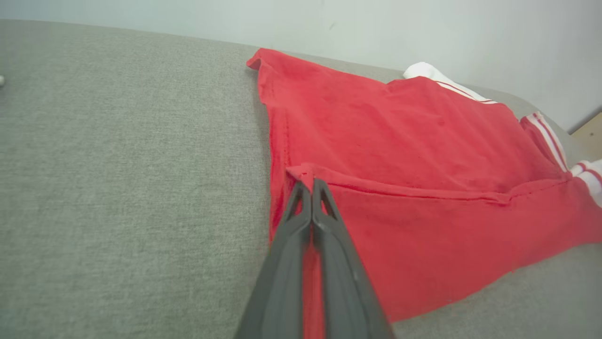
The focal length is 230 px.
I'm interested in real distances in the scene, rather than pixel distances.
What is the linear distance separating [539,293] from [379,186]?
155 mm

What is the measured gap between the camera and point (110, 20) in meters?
0.382

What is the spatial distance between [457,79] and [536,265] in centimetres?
63.6

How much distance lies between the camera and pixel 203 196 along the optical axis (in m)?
0.142

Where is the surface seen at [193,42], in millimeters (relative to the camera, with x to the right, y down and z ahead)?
(-132, -164, 268)

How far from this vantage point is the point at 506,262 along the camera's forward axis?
0.582 feet

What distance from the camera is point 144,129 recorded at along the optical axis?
16.2cm

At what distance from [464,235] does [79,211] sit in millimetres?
263

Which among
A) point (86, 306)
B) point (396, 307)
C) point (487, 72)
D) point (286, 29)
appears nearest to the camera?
point (86, 306)

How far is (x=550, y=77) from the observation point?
0.710 m

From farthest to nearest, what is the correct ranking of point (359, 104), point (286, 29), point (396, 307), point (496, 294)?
point (286, 29)
point (359, 104)
point (496, 294)
point (396, 307)

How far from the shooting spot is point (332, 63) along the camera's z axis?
34.7 centimetres

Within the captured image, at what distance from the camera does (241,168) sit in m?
0.162

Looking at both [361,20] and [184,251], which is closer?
[184,251]

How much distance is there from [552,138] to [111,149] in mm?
505

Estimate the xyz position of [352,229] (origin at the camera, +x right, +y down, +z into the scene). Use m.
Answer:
(0.035, 0.035, 0.156)

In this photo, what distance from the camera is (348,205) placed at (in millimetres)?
161

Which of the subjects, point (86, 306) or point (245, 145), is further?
point (245, 145)

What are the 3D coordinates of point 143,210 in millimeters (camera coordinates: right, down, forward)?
(-92, 19, 129)

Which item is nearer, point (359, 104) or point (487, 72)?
point (359, 104)

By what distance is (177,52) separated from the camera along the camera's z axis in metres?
0.242

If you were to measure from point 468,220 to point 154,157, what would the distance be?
0.248 metres

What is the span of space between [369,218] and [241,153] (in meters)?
0.106
